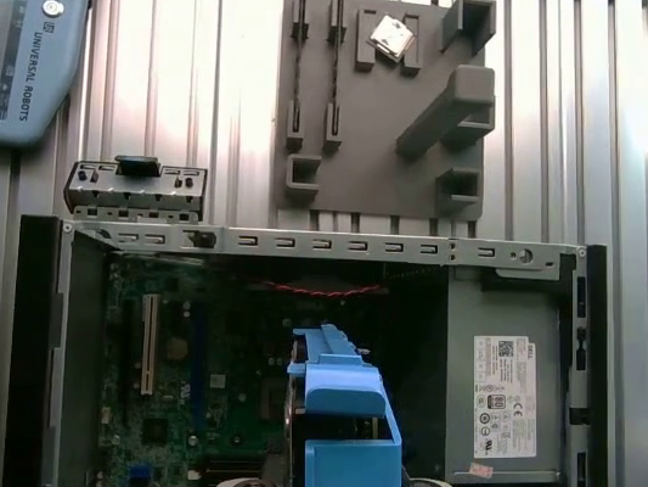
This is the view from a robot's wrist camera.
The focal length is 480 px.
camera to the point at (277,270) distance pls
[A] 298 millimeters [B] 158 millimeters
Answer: A
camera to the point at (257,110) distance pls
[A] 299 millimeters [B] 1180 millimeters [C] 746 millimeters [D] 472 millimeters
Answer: D
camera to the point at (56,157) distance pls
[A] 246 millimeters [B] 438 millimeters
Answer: B
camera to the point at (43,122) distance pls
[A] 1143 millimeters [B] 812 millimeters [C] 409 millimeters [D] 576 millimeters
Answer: C
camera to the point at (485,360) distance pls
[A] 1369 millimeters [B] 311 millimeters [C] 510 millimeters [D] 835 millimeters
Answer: B
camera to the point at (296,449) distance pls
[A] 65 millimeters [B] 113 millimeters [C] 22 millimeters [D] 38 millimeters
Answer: B
